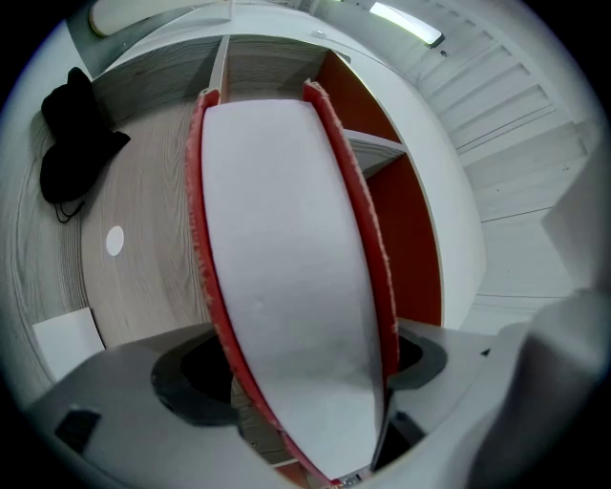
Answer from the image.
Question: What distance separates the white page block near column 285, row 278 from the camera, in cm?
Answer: 5.0 centimetres

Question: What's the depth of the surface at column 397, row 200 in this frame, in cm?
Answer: 17.6 centimetres

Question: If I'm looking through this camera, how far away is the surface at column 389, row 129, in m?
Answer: 0.150 metres

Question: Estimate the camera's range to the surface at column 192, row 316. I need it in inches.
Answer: 6.0 inches

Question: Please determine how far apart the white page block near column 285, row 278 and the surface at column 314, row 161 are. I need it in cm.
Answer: 4.8 centimetres

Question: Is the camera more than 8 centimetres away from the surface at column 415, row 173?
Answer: yes

